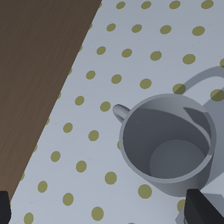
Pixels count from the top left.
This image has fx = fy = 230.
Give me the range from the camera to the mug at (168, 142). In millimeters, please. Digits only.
278
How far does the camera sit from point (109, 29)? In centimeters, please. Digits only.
38.9
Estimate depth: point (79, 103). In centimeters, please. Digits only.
34.9
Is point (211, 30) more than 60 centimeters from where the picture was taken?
no
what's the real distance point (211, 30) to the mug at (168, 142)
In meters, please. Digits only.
0.165
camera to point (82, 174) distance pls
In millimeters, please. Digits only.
301
